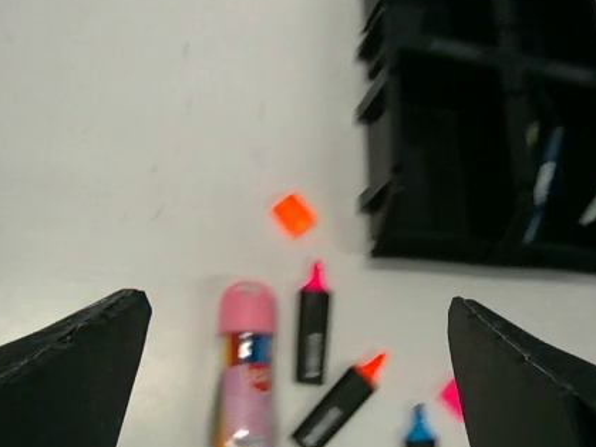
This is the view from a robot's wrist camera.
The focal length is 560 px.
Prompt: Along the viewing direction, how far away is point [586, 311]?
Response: Around 52 cm.

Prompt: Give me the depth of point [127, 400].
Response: I'd say 14 cm.

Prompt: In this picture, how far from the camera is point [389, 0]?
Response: Approximately 48 cm.

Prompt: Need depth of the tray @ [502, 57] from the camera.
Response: About 49 cm.

